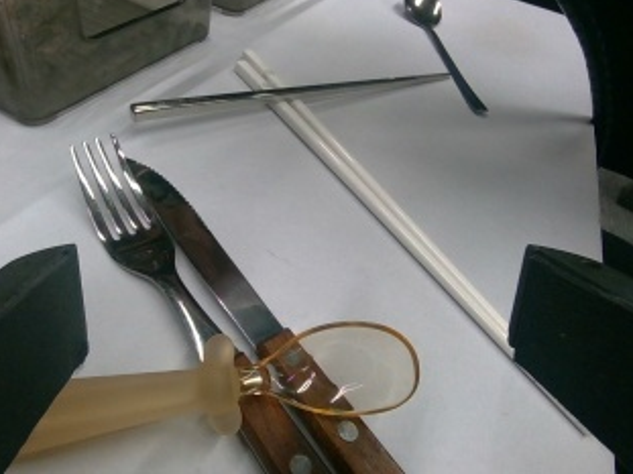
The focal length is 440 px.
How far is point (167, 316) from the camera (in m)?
0.153
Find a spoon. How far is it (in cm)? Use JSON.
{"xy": [426, 19], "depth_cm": 37.8}
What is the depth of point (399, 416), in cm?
14.2
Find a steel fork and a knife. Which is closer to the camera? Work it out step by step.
Steel fork: at (135, 237), depth ~ 16.9 cm
Knife: at (357, 454), depth ~ 12.0 cm
Comparison: 12.0 < 16.9
Closer: knife
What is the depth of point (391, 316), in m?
0.169
